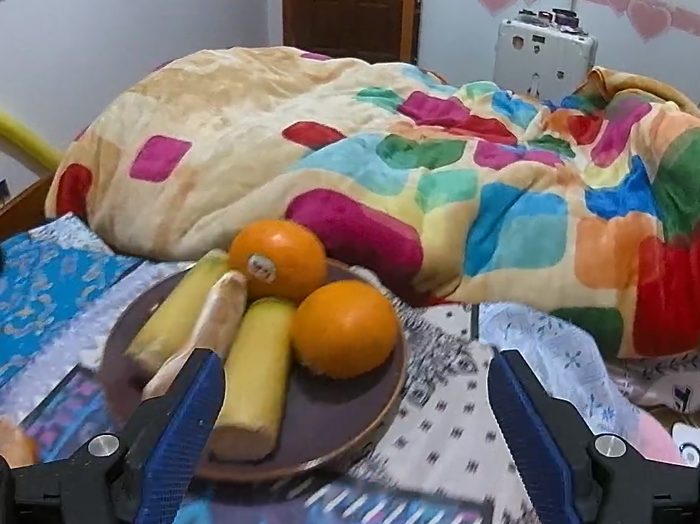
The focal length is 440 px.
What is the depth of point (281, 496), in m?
0.20
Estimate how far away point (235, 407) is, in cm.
19.5
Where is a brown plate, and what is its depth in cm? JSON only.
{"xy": [328, 416], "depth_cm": 23.4}
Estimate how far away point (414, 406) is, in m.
0.25
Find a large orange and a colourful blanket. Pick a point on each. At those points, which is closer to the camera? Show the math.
Large orange: pixel (344, 329), depth ≈ 23.7 cm
Colourful blanket: pixel (609, 211), depth ≈ 49.8 cm
Compare the depths: 23.7 < 49.8
Closer to the camera: large orange
